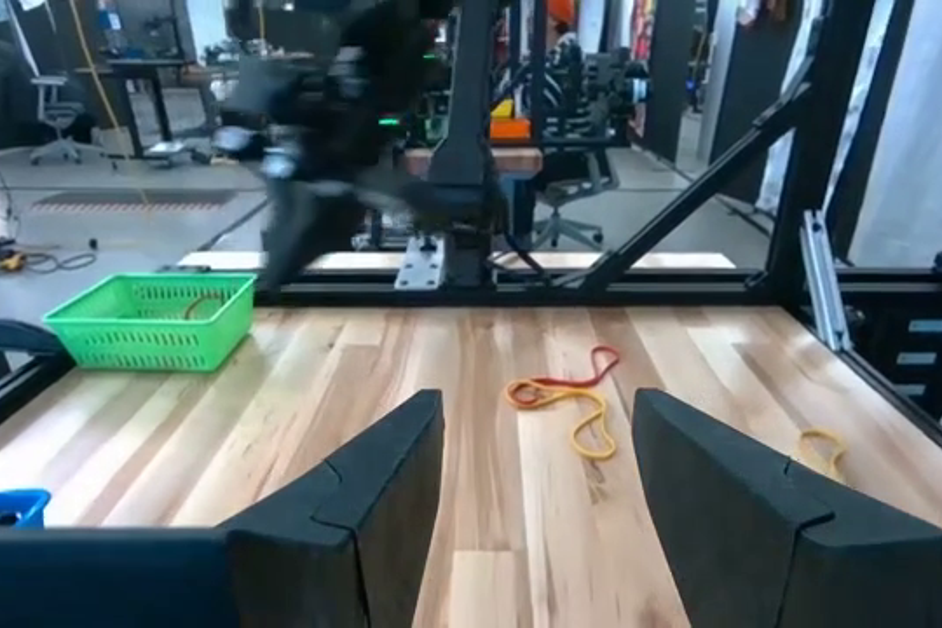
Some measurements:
* **jaw tip to the blue basket at pixel (23,503) distance:** 0.322 m
